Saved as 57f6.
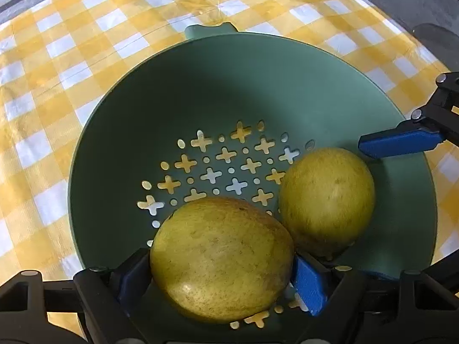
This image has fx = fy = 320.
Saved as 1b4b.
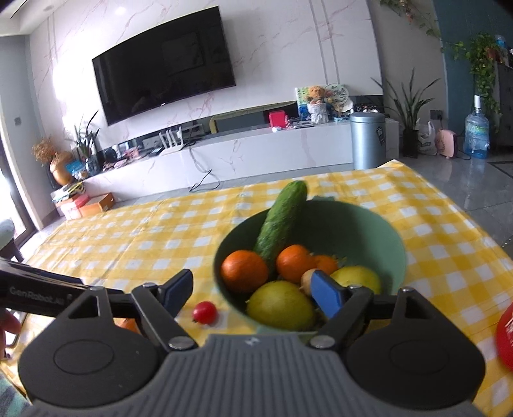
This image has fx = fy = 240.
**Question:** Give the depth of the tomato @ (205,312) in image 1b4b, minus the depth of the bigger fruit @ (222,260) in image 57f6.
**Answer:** 0.141 m

